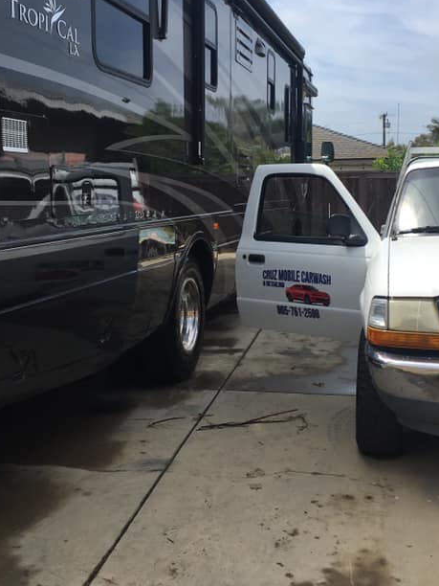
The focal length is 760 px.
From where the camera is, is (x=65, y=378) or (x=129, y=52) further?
(x=129, y=52)

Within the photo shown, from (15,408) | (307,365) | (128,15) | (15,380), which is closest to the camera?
(15,380)

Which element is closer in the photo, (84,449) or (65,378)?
(65,378)

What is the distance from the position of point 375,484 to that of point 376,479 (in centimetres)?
7

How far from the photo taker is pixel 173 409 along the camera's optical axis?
5461 mm

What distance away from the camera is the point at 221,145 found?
6826 millimetres

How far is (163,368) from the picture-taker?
19.3ft

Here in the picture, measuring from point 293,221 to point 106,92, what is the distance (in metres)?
2.18

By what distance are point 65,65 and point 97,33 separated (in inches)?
19.5

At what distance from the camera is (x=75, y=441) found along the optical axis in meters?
4.84

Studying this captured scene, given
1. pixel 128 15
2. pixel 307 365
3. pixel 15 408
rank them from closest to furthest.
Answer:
pixel 128 15 → pixel 15 408 → pixel 307 365

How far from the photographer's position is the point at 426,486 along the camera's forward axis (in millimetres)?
4124

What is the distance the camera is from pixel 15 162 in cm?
331

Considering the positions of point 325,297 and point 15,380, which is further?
point 325,297

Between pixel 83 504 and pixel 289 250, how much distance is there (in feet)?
7.54

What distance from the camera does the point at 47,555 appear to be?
347 centimetres

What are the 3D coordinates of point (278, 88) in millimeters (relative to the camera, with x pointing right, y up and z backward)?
(748, 2572, -9398)

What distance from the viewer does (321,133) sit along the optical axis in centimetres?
4345

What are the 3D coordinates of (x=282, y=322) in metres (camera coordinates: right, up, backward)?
(0.45, -0.20, -5.45)

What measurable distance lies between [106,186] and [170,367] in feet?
6.62

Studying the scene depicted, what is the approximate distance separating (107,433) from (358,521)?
73.5 inches

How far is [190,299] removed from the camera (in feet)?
20.8

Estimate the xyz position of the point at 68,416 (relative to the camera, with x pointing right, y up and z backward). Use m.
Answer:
(-1.05, -0.85, -5.34)
